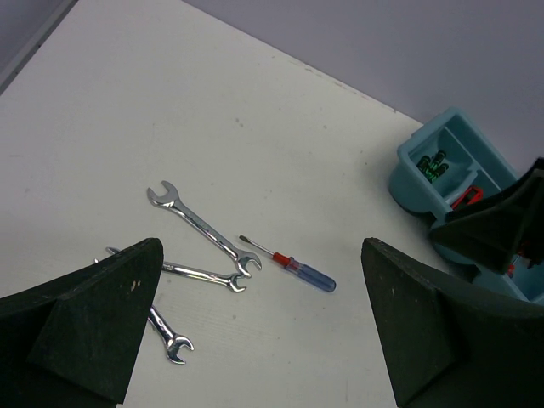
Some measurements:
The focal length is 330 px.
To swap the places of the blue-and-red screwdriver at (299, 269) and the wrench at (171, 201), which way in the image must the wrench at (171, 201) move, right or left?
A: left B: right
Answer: B: right
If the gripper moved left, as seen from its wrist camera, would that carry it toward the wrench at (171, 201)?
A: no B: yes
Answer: B: yes
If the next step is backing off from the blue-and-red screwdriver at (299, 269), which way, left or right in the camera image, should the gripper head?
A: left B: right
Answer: A: left
